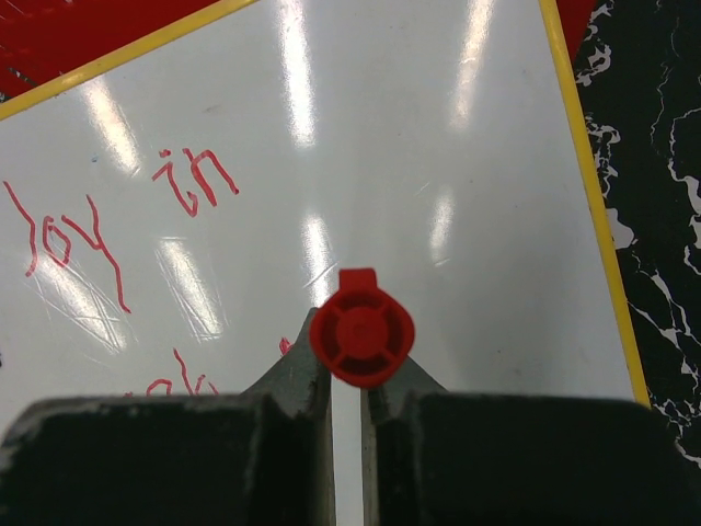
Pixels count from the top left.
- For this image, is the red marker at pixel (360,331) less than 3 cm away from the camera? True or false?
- false
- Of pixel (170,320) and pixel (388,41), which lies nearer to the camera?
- pixel (388,41)
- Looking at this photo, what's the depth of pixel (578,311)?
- 19.7 cm
